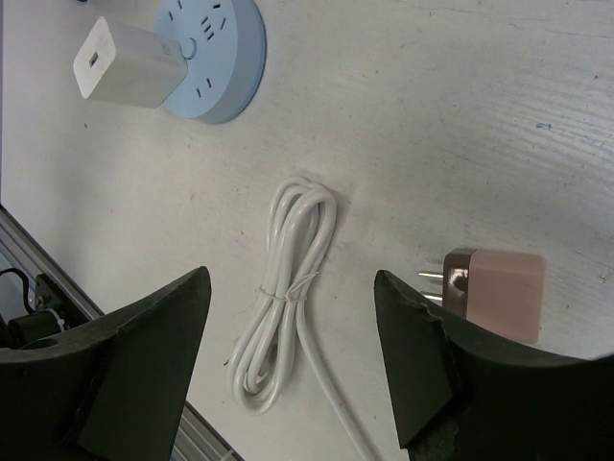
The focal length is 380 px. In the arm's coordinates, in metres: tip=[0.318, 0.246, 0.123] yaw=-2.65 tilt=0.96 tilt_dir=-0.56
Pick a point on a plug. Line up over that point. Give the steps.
Plug: pixel (493, 288)
Going straight down, the gripper lands at: (394, 249)
Error right in the image ≈ 0.061 m
Error up in the image ≈ -0.010 m
Image right, in the arm's axes = (cos(yaw), sin(yaw)) = (cos(-2.65), sin(-2.65)) = (-0.882, -0.472)
Image up, in the arm's axes = (-sin(yaw), cos(yaw)) = (0.472, -0.882)
Move = error right × image right + error up × image up = 0.061 × (-0.882, -0.472) + (-0.010) × (0.472, -0.882) = (-0.059, -0.020) m
Goal = tip + move = (0.318, 0.246) + (-0.059, -0.020) = (0.259, 0.226) m
Distance to move = √((-0.059)² + (-0.020)²) = 0.062 m
Lined up already (within 0.02 m)? 0.062 ≥ 0.02, so no
